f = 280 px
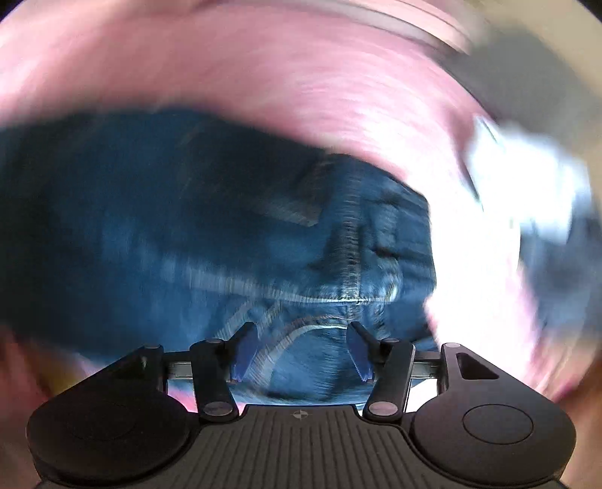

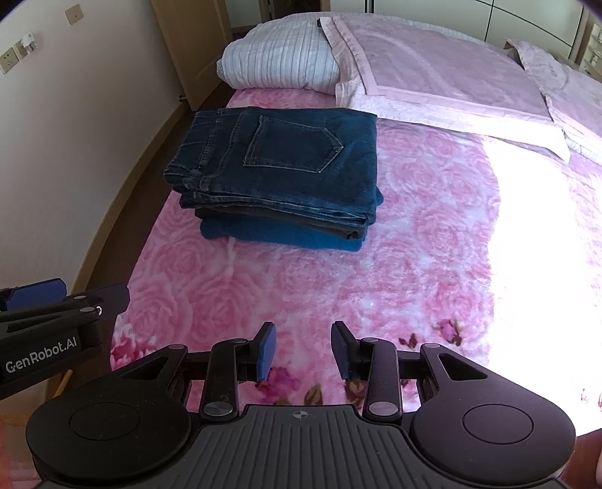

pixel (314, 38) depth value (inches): 24.7
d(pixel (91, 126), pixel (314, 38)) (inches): 42.6
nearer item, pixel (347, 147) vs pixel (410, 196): pixel (347, 147)
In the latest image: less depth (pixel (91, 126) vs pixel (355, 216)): pixel (355, 216)
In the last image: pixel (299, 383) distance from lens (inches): 14.3
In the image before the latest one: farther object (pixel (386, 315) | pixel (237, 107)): pixel (237, 107)
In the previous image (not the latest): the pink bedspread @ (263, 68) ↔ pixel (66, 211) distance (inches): 13.6
